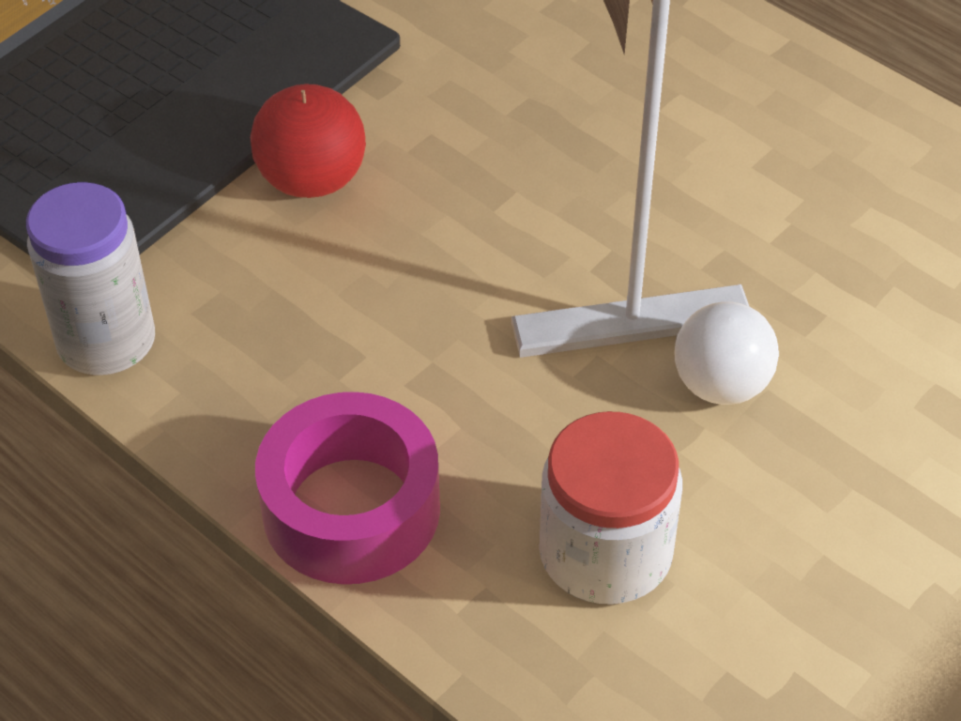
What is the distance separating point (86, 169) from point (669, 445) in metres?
0.509

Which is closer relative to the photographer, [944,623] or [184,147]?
[944,623]

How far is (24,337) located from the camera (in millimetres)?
1254

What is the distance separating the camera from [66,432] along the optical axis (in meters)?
2.223

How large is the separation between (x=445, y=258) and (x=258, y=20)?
0.923 ft

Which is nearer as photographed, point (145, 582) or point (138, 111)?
point (138, 111)

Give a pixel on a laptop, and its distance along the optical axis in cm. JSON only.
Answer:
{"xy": [158, 94], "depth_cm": 138.8}

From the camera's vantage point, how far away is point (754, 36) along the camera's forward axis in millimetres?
1446

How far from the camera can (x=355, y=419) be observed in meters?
1.154

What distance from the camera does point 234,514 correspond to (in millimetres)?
1162

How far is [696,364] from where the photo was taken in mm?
1176

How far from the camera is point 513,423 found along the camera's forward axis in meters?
1.206

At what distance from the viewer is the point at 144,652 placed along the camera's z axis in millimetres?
2031

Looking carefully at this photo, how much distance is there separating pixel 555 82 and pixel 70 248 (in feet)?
1.435

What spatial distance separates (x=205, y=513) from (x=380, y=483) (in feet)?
0.364

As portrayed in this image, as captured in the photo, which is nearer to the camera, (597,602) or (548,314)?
(597,602)

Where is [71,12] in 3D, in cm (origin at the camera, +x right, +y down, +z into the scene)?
(-31.9, -27.2, 144.8)

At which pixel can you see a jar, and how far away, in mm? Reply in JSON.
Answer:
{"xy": [90, 278], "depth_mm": 1154}

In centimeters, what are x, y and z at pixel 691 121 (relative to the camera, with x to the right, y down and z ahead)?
(15.7, -17.8, 138.5)
